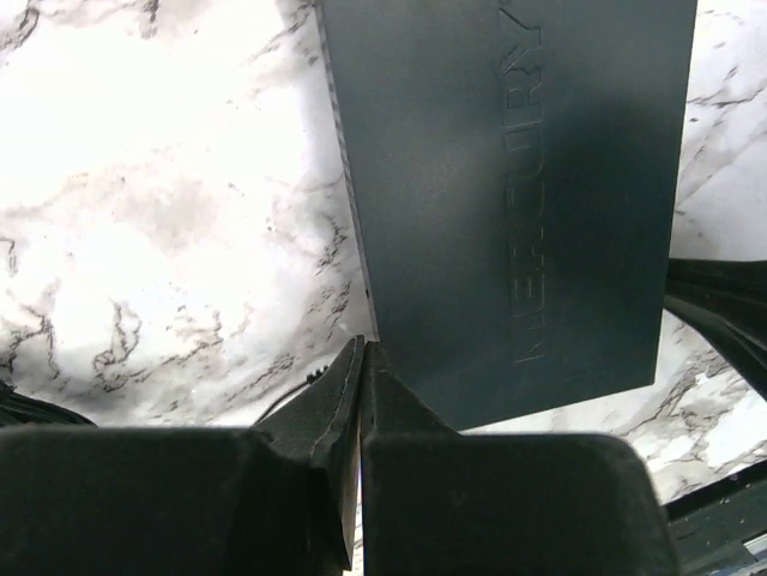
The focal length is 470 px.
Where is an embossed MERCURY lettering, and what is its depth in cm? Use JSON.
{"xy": [520, 65], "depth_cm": 12.2}
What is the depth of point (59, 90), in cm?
13.0
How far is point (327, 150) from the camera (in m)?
0.148
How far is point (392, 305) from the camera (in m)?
0.142
